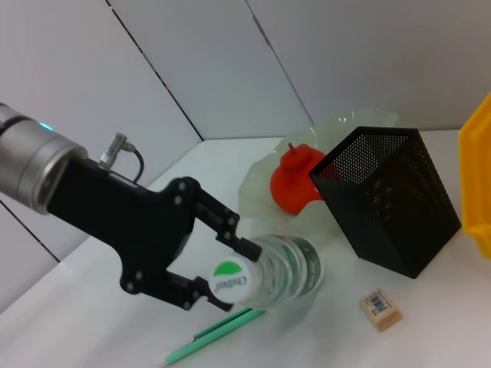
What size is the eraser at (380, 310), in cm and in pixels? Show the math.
Actual size ≈ 3.1 cm
Edge pixels: (370, 294), (391, 325)
Size in pixels = √((391 − 370)² + (325 − 294)²) = 37 px
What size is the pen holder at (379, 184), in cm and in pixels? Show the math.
Actual size ≈ 13.4 cm
Edge pixels: (351, 133), (428, 262)
Size in pixels = √((428 − 351)² + (262 − 133)²) = 150 px
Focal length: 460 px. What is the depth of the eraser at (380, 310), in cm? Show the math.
Distance from the camera = focal length × actual size ÷ size in pixels = 460 × 3.1 ÷ 37 = 38.5 cm
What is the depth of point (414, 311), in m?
0.377
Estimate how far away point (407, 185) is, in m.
0.384
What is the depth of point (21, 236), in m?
0.907
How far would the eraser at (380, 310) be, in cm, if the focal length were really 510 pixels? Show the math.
Distance from the camera = focal length × actual size ÷ size in pixels = 510 × 3.1 ÷ 37 = 42.7 cm
